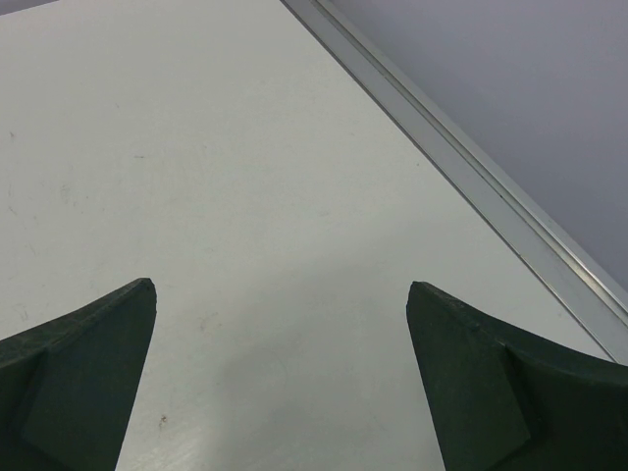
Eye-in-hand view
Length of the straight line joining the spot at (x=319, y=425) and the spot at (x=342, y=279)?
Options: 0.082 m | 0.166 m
0.082 m

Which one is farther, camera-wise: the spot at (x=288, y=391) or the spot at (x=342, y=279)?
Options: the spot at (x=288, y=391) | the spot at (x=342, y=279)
the spot at (x=342, y=279)

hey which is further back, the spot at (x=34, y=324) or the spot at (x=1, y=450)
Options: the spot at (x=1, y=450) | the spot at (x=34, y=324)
the spot at (x=34, y=324)

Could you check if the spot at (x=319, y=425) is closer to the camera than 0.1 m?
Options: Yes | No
No

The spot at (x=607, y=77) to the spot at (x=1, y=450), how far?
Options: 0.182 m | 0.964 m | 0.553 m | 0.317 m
0.317 m

